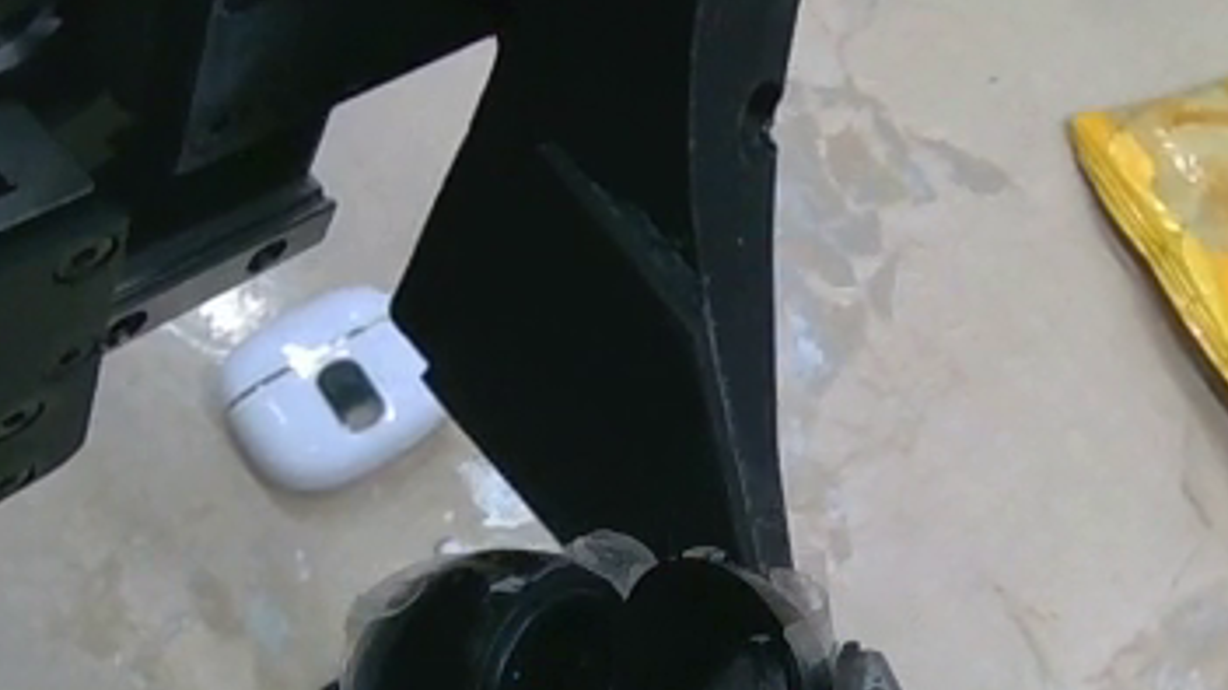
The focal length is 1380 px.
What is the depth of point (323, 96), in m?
0.13
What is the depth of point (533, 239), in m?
0.15
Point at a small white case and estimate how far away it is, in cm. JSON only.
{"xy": [327, 401], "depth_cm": 34.5}
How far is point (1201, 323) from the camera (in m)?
0.45
